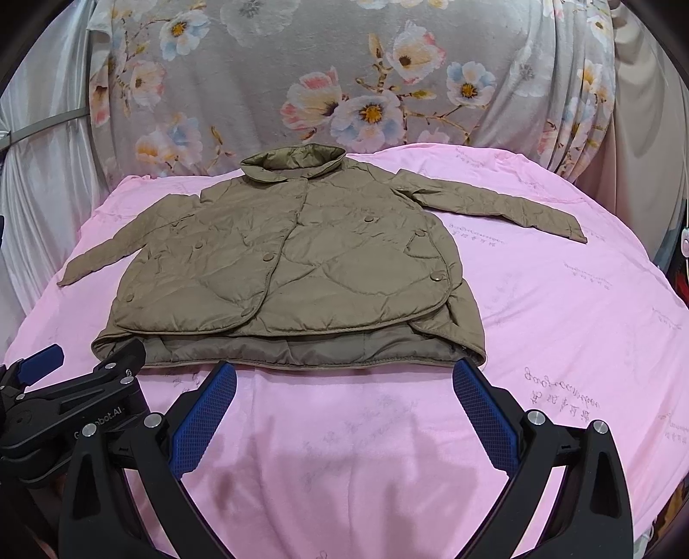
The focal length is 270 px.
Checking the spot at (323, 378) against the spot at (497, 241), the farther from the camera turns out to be the spot at (497, 241).
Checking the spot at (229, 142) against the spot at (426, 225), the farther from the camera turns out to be the spot at (229, 142).
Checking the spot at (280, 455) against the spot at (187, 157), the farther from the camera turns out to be the spot at (187, 157).
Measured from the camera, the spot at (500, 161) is 66.5 centimetres away.
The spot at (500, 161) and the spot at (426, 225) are 56.0 centimetres apart.
